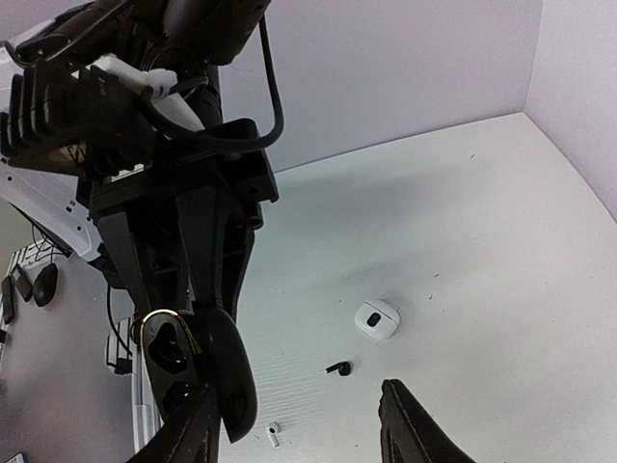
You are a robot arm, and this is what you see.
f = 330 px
Looking at this photo, what's the depth of pixel 179,119, in centimeters? Return JSON.
Answer:
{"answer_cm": 12.9}
If I'm looking through this camera, how far away is pixel 352,329, in centimeters? Return JSON.
Answer:
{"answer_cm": 41.8}
Please give distance of pixel 549,146 from pixel 352,329. Report lengths in centimeters. Return JSON.
Answer:
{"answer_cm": 53.3}
Now determine: pixel 314,125 or pixel 458,230, which is farther from the camera? Return JSON.
Answer:
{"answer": "pixel 314,125"}
Depth check: which is nearer the camera, pixel 549,146 or pixel 534,262? Return JSON.
Answer:
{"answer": "pixel 534,262"}
depth from camera for pixel 363,249
Report lengths in centimeters. Return JSON.
Answer:
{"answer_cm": 48.5}
how far is pixel 458,230 from pixel 179,119 in real life
Report lengths in centimeters. Return JSON.
Answer:
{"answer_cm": 44.8}
